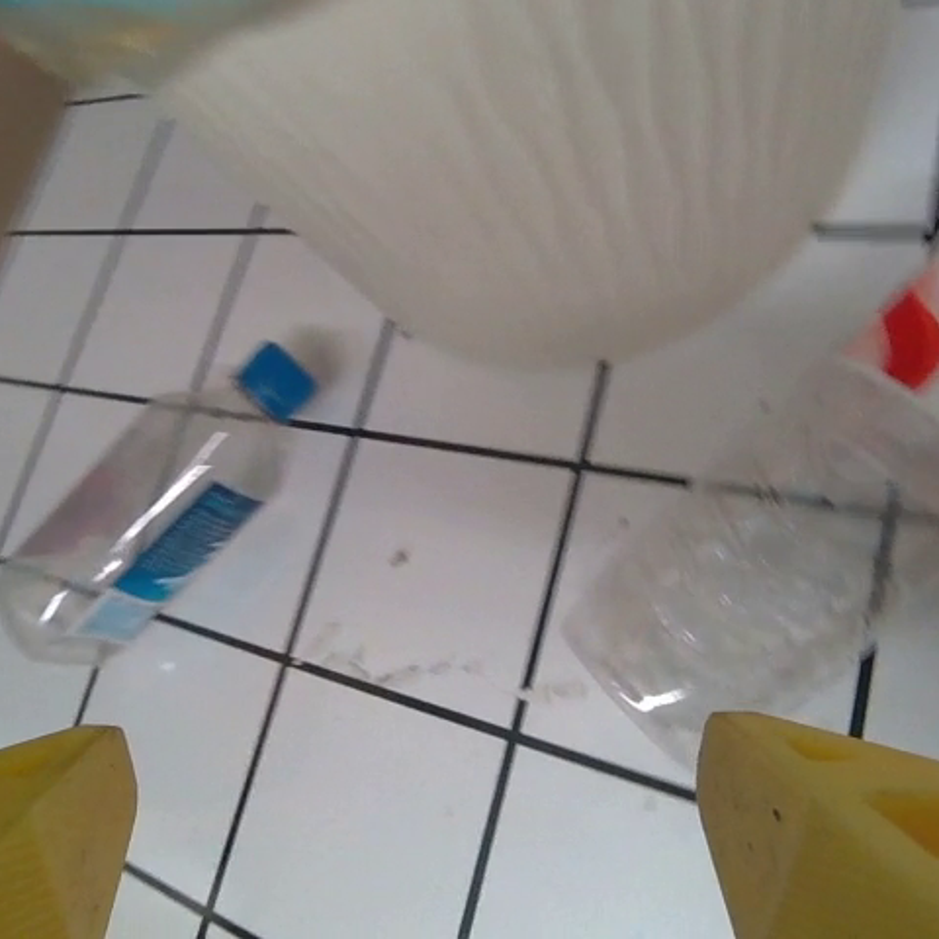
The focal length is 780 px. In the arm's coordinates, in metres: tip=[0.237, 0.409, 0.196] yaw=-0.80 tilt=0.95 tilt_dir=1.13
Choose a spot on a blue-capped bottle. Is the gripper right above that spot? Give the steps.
Blue-capped bottle: pixel (124, 533)
Going straight down, the gripper lands at: (662, 785)
Gap right in the picture ≈ -0.188 m
Gap up in the picture ≈ 0.098 m
Picture right, in the arm's axes = (cos(yaw), sin(yaw)) = (cos(-0.80), sin(-0.80)) = (0.697, -0.717)
Picture up, in the arm's axes = (-sin(yaw), cos(yaw)) = (0.717, 0.697)
Move = gap right · picture right + gap up · picture up = -0.188 · (0.697, -0.717) + 0.098 · (0.717, 0.697) = (-0.061, 0.203) m
New position = tip + move = (0.237, 0.409) + (-0.061, 0.203) = (0.176, 0.612) m
Distance to move = √((-0.061)² + 0.203²) = 0.212 m
Lined up (within 0.02 m)? 0.212 ≥ 0.02, so no
